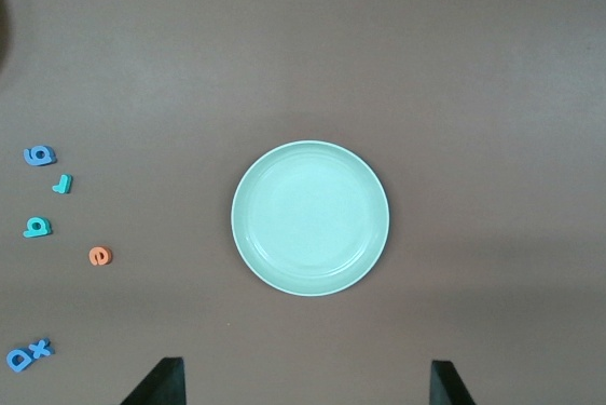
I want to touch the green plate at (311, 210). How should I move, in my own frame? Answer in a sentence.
Expressed in the hand's own frame, the displacement to the green plate is 2.2 centimetres to the left, 2.5 centimetres up and 38.7 centimetres forward.

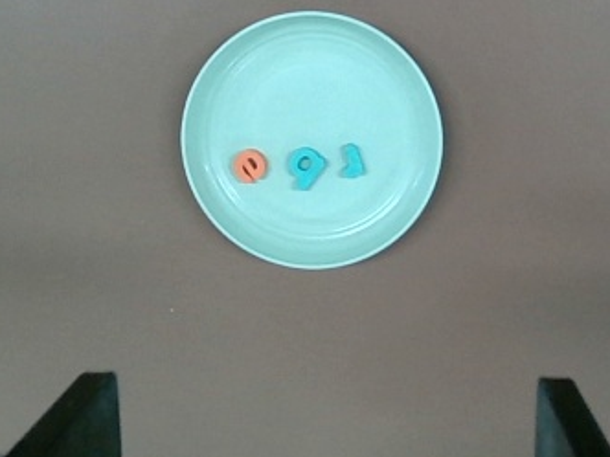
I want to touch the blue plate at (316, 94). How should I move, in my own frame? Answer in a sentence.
Expressed in the hand's own frame, the displacement to the blue plate is 3.6 centimetres to the left, 4.5 centimetres up and 40.0 centimetres forward.

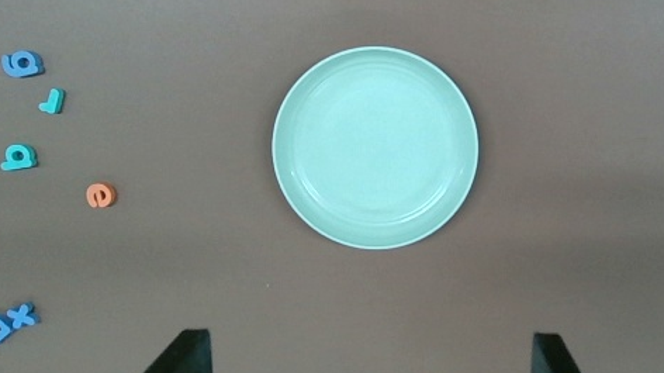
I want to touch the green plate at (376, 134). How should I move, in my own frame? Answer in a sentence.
Expressed in the hand's own frame, the displacement to the green plate is 2.2 centimetres to the left, 2.8 centimetres up and 38.7 centimetres forward.

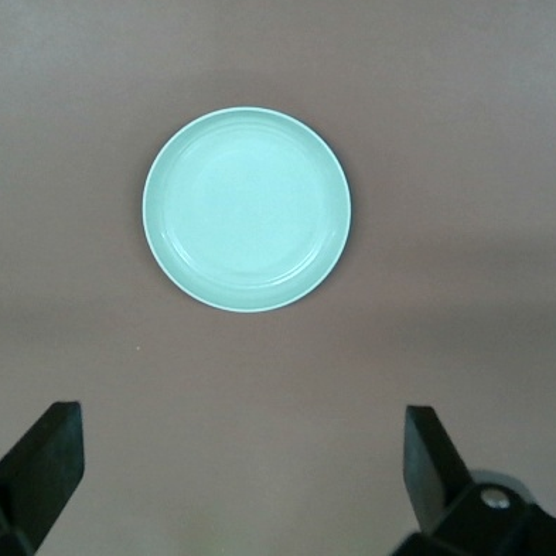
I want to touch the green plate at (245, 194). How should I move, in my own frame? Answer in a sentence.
Expressed in the hand's own frame, the displacement to the green plate is 2.5 centimetres to the left, 3.9 centimetres up and 38.5 centimetres forward.

